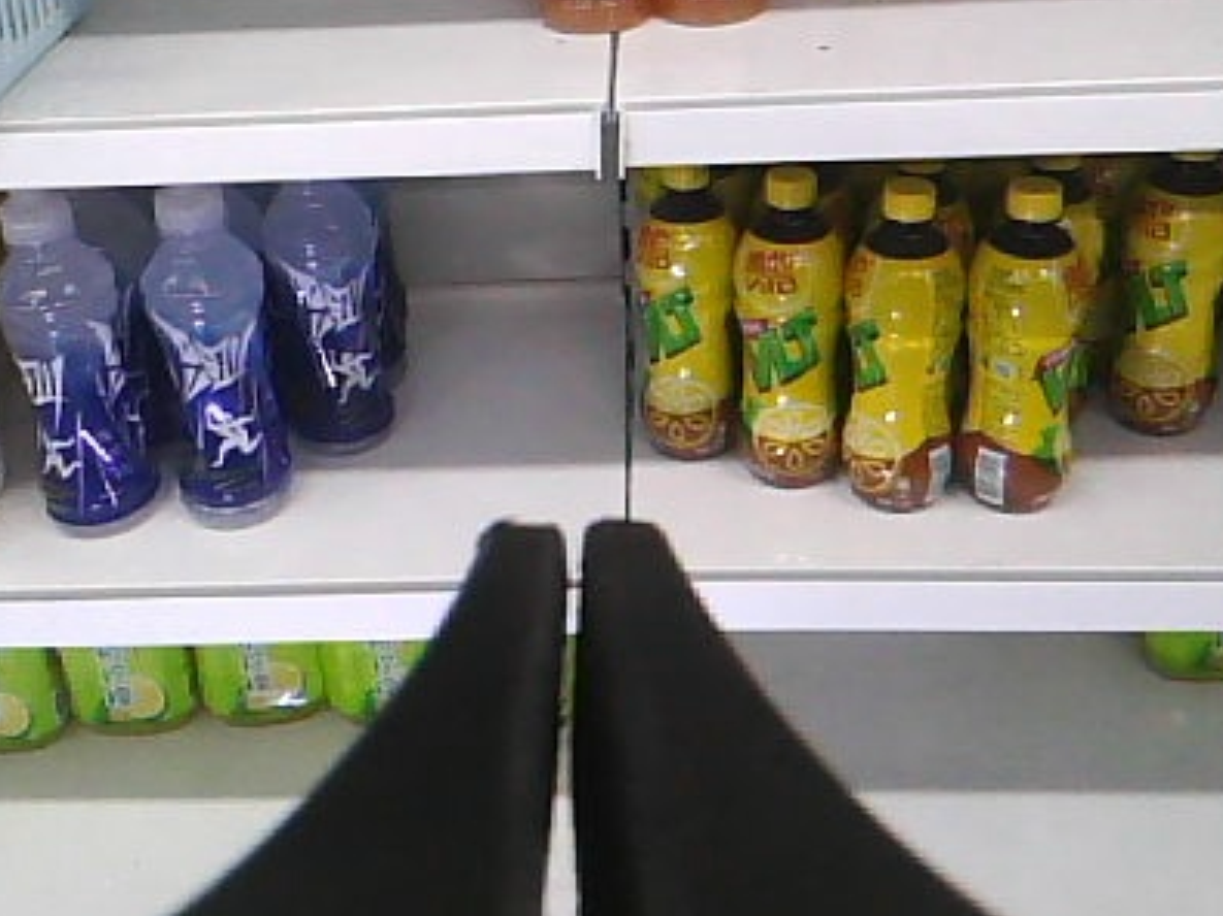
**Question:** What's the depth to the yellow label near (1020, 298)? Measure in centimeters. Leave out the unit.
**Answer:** 85.7

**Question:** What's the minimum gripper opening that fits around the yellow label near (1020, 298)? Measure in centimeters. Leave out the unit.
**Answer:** 5.6

